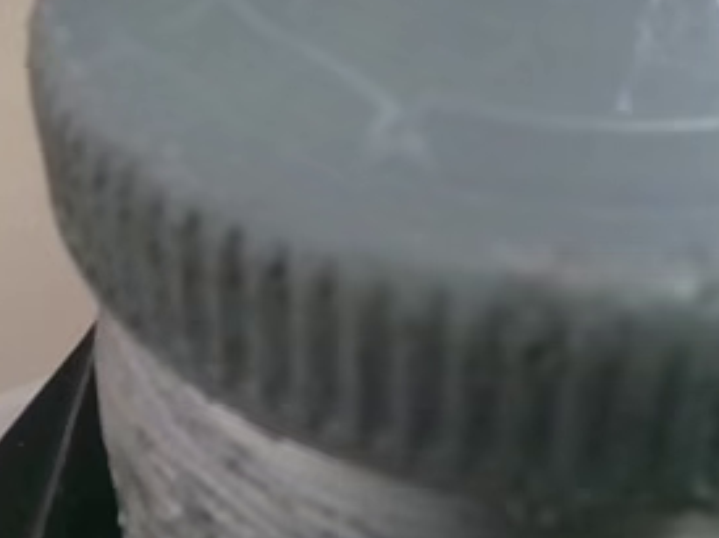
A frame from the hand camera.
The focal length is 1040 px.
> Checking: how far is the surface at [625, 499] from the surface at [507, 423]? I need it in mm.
7
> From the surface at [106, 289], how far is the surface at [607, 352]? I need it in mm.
26
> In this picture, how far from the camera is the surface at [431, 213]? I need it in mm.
47
